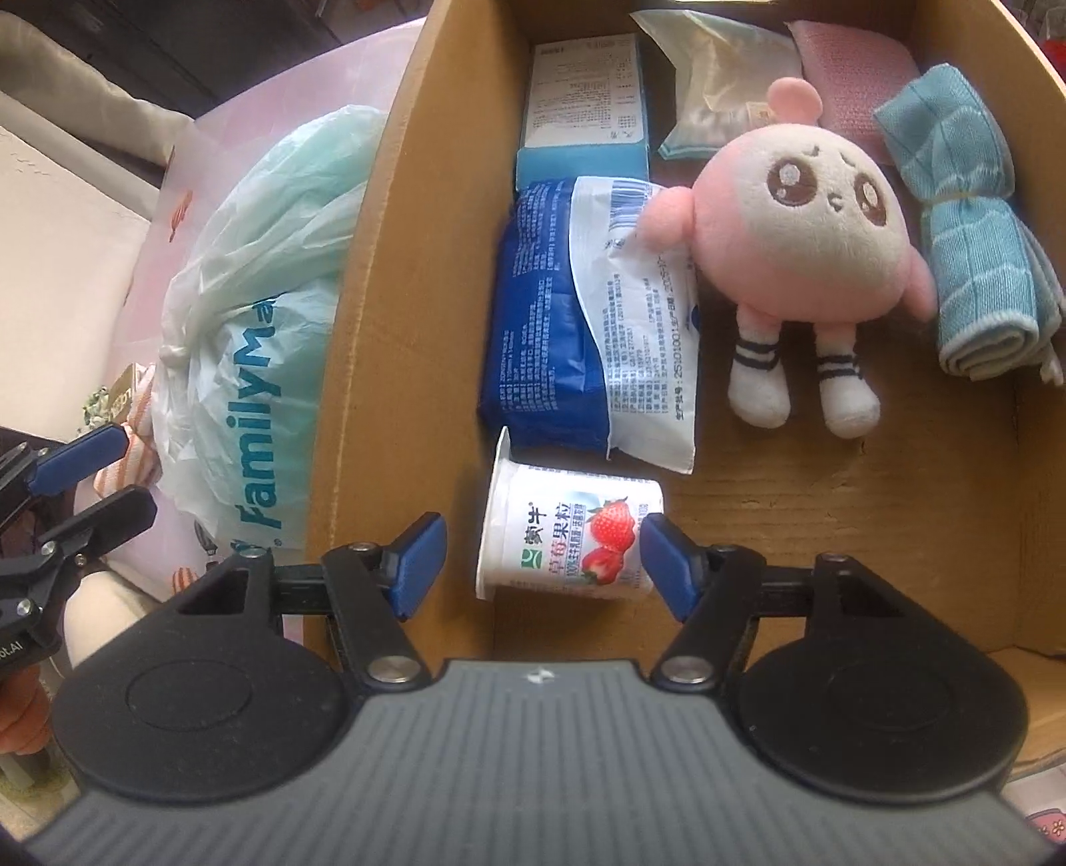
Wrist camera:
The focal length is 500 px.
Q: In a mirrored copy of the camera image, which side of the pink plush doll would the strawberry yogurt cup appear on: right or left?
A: right
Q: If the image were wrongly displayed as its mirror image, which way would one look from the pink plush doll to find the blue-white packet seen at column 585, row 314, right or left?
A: right
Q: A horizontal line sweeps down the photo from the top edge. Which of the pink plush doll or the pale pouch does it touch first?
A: the pale pouch
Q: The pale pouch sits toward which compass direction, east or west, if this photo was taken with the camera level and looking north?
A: east
